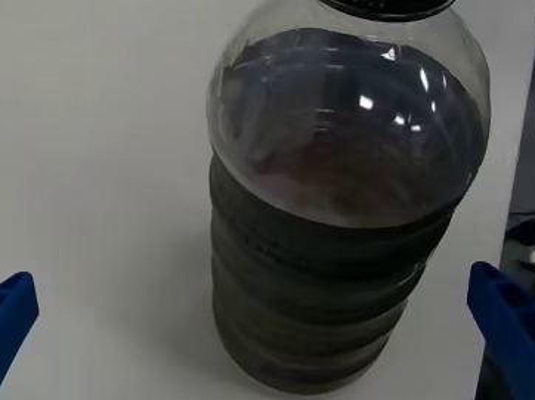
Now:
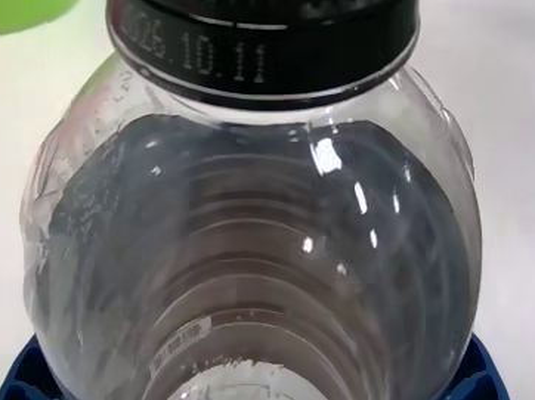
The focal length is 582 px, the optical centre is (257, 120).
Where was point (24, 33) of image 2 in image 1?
out of view
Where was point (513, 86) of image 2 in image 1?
out of view
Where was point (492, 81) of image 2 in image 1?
out of view
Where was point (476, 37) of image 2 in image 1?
out of view
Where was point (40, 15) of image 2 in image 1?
out of view
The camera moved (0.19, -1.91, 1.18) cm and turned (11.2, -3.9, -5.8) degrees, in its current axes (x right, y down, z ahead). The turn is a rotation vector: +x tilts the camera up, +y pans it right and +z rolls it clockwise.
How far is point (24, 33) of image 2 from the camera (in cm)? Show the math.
In image 1: out of view, so can't triangulate
Estimated depth: about 47.2 cm
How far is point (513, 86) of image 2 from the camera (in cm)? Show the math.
In image 1: out of view, so can't triangulate
Estimated depth: about 44.3 cm
